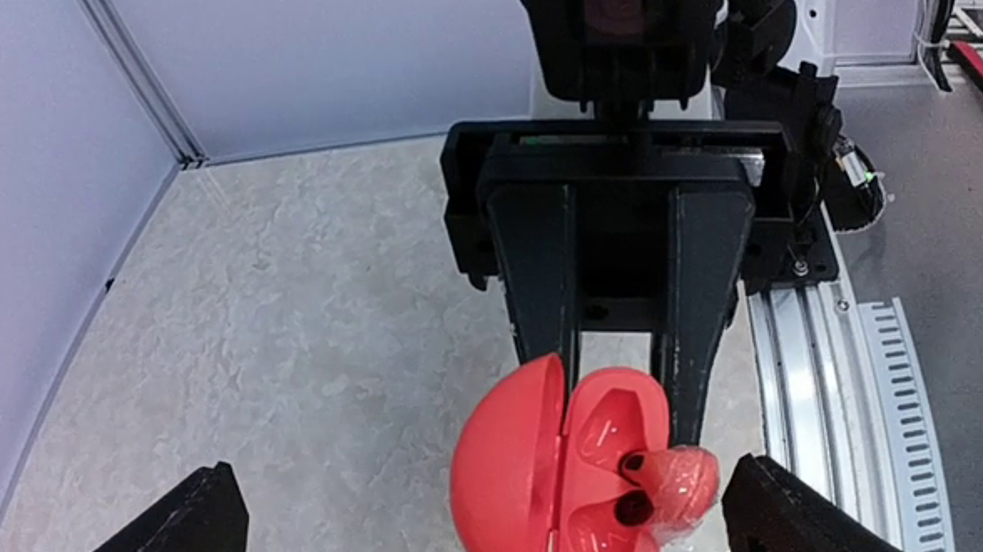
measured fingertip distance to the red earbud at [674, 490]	3.3 centimeters.
